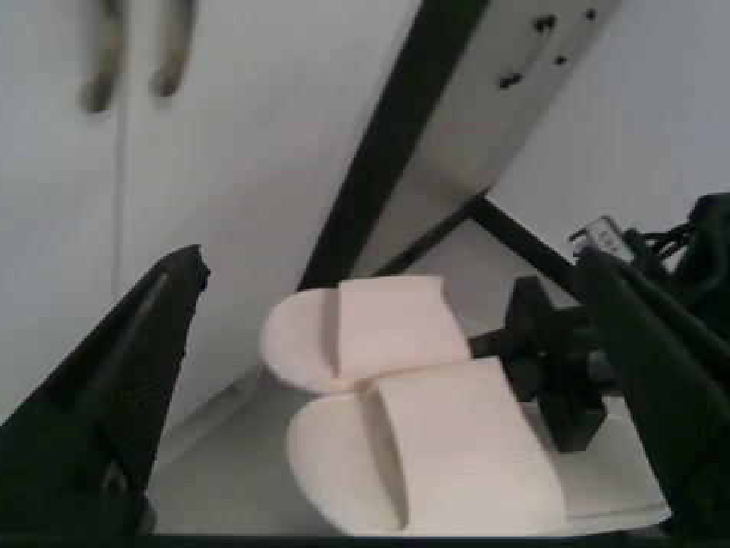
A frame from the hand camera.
Looking at the spot at pixel [34, 335] and the spot at pixel [201, 338], the camera sits closer to the spot at pixel [34, 335].
From the lens, the spot at pixel [133, 99] is about 29.8cm away.
In camera coordinates, the spot at pixel [108, 390] has a depth of 8.0cm.
Of the spot at pixel [637, 101] and the spot at pixel [718, 497], the shallower in depth is the spot at pixel [718, 497].
Relative to the camera, the spot at pixel [555, 137] sits at a depth of 123.9cm.
The Euclidean distance from the spot at pixel [201, 338] to the spot at pixel [718, 497] measures 50.0cm.
